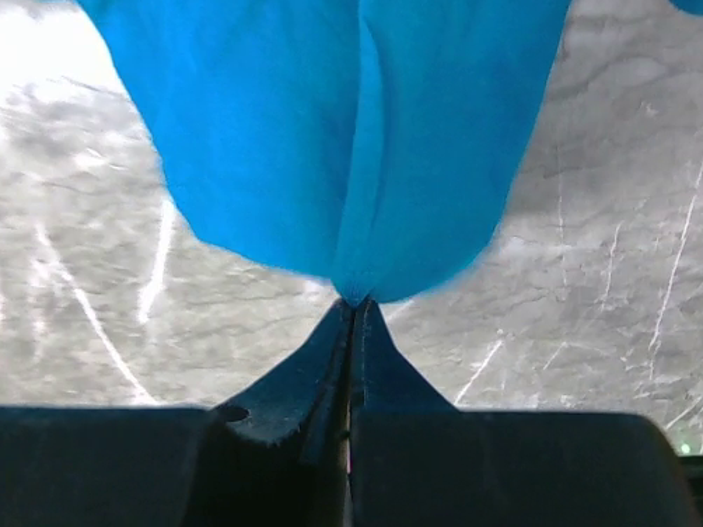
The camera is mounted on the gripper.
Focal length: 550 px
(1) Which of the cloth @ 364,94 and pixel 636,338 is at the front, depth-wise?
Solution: The cloth @ 364,94.
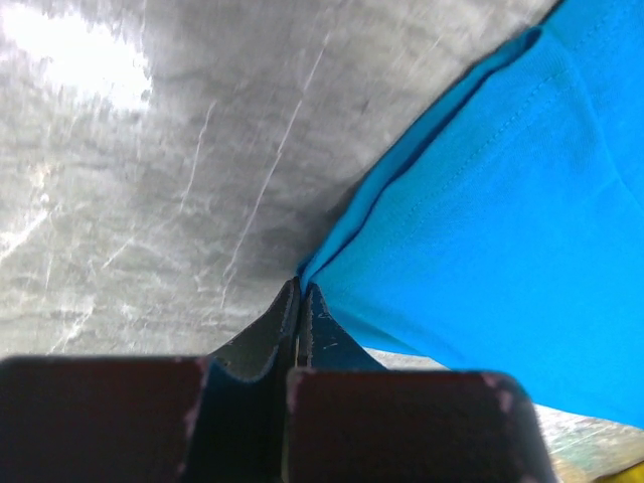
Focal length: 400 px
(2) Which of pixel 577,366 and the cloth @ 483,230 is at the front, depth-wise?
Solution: The cloth @ 483,230.
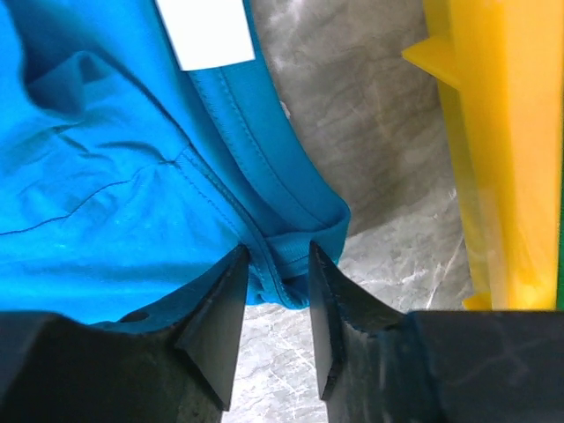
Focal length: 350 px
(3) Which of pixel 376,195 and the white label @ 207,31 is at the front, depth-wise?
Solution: The white label @ 207,31.
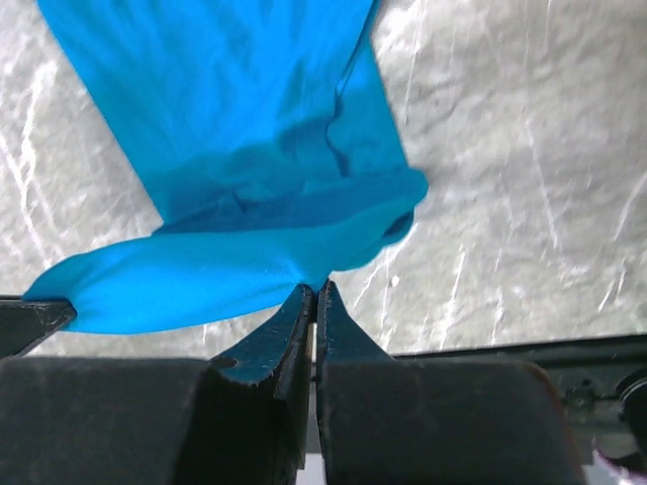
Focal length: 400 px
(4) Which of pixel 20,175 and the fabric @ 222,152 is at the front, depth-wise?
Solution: The fabric @ 222,152.
